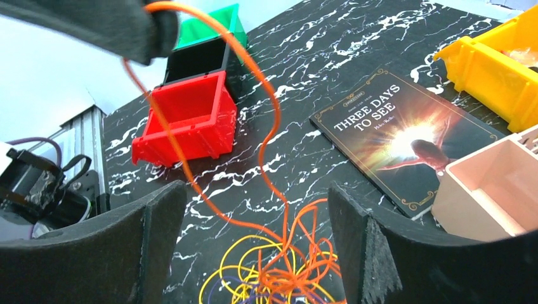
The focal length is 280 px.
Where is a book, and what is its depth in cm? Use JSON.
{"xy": [398, 130], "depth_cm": 36.6}
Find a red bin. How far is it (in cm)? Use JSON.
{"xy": [196, 104], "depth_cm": 49.7}
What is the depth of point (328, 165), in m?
0.38
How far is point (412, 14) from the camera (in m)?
0.52
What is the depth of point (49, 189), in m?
0.38
